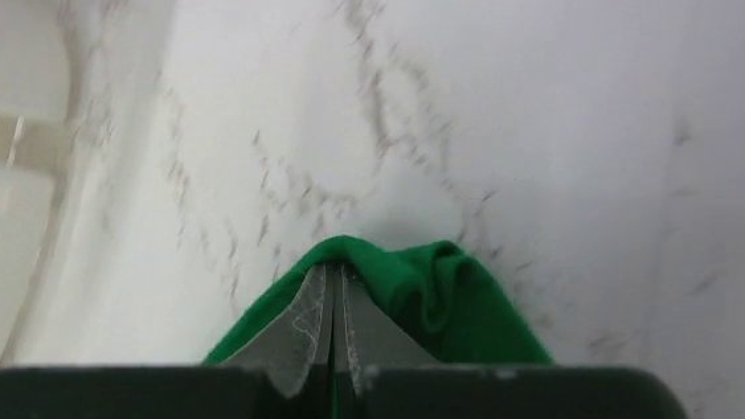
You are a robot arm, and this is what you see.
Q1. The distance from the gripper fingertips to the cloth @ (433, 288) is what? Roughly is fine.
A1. ~33 mm

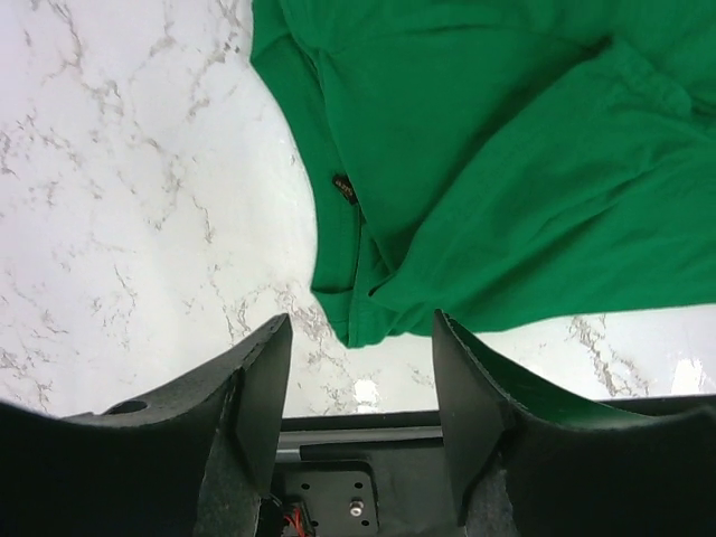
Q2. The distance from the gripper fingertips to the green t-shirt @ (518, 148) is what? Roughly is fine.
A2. ~129 mm

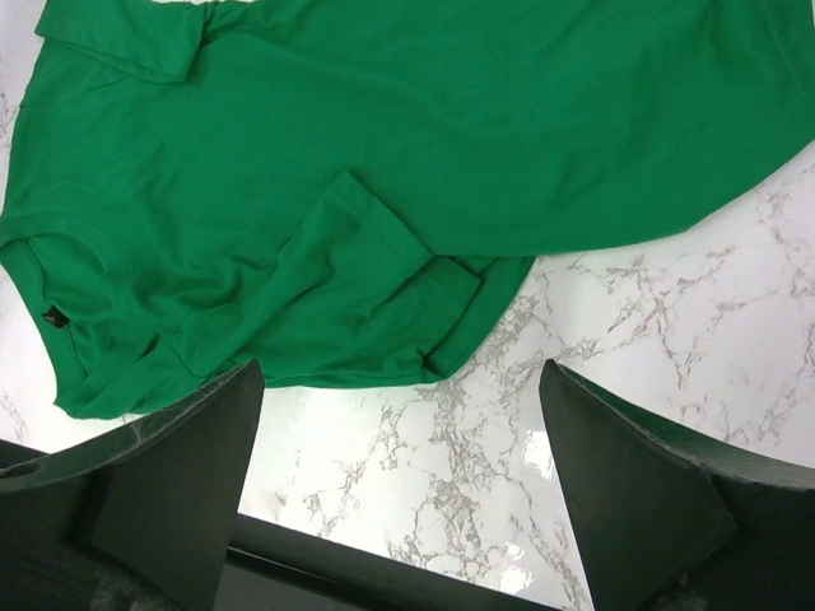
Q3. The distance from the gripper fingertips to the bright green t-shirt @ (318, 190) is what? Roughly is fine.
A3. ~238 mm

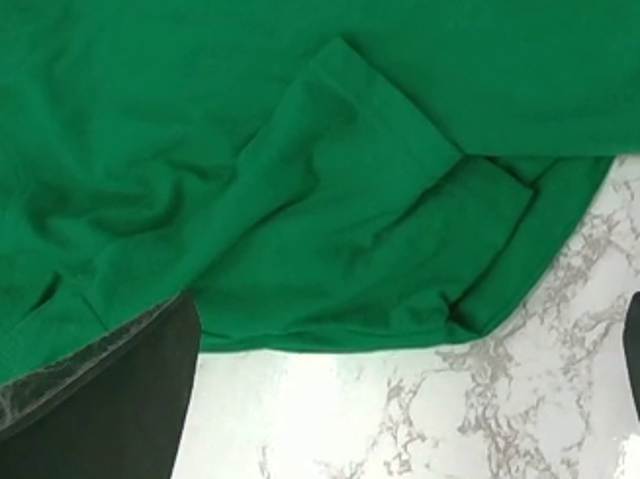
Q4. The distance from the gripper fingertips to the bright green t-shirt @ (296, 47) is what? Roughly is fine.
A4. ~256 mm

